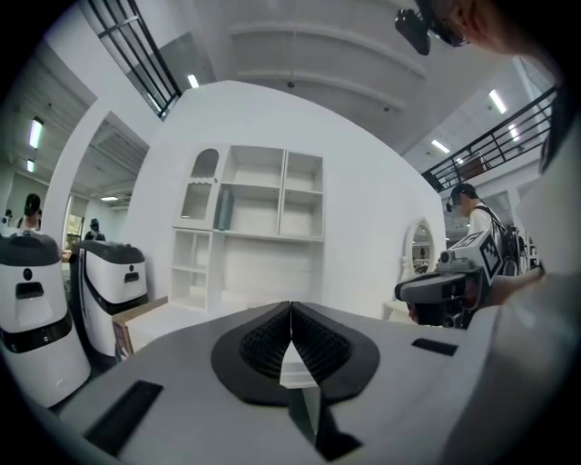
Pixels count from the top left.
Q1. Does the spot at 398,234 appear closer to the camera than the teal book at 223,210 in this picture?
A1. Nope.

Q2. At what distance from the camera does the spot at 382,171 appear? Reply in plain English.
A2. Measured from the camera, the spot at 382,171 is 127.7 centimeters away.

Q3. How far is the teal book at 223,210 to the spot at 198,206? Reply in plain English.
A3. The Euclidean distance from the teal book at 223,210 to the spot at 198,206 measures 22.2 centimeters.

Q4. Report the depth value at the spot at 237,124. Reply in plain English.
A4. In camera coordinates, the spot at 237,124 has a depth of 121.8 centimeters.

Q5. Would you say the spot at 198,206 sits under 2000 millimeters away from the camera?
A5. Yep.

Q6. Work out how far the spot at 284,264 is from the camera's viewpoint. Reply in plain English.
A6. In this image, the depth of the spot at 284,264 is roughly 106.7 centimeters.

